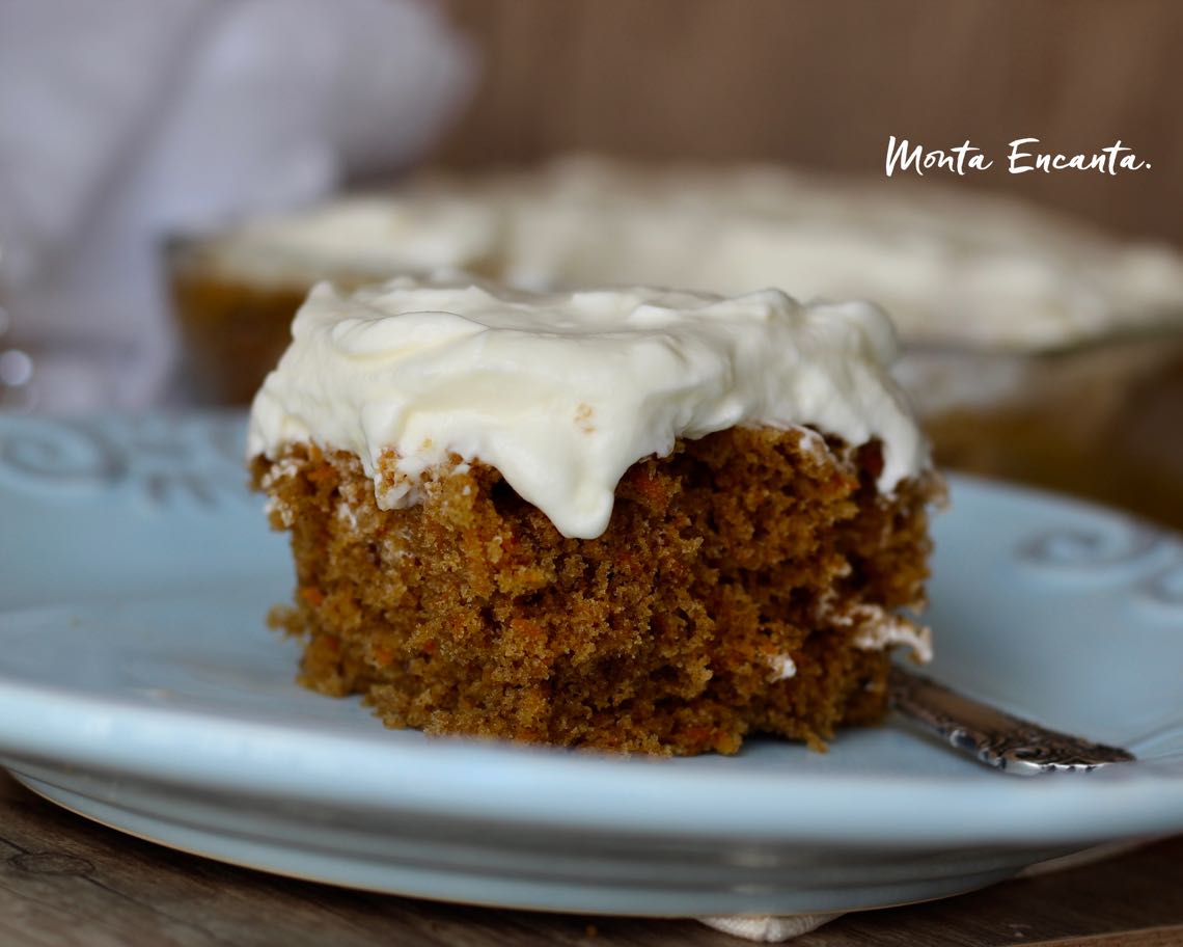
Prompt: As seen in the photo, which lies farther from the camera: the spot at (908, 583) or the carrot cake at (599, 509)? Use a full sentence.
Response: Out of the spot at (908, 583) and the carrot cake at (599, 509), the one further from the camera is the spot at (908, 583).

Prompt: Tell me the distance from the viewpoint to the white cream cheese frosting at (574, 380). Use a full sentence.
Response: The depth of the white cream cheese frosting at (574, 380) is 240 mm.

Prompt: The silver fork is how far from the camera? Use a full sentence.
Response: The distance between the camera and the silver fork comes out to 268 mm.

